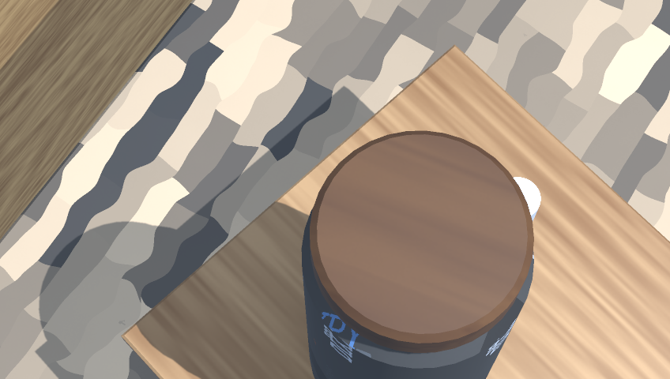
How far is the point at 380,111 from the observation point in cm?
50.7

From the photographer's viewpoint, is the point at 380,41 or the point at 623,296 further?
the point at 380,41

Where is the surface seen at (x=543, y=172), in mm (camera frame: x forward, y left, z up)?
(498, -81, 7)

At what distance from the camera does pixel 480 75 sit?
0.513 meters

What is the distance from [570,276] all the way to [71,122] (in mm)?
1091

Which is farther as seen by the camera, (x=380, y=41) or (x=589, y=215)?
(x=380, y=41)

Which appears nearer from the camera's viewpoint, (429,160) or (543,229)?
(429,160)

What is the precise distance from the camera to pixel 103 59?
1.523 meters

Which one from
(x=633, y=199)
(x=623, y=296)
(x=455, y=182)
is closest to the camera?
(x=455, y=182)

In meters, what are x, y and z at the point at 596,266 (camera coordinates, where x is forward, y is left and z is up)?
(0.485, -0.099, -0.029)

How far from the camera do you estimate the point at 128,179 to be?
2.018ft

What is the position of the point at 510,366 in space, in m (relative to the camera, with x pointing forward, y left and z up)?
(0.471, -0.065, -0.065)

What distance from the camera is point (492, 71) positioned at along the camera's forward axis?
635 millimetres

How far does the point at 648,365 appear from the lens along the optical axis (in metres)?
0.471

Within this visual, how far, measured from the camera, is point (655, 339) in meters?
0.475

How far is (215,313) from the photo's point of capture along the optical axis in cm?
47.8

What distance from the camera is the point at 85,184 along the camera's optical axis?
0.614 m

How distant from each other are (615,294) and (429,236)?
0.161 meters

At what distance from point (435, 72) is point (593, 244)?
9.3cm

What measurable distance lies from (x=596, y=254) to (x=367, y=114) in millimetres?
174

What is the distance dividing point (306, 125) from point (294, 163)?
2.1 cm

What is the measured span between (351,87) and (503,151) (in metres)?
0.147

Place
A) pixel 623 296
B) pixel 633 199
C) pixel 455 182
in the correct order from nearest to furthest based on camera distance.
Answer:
pixel 455 182 < pixel 623 296 < pixel 633 199
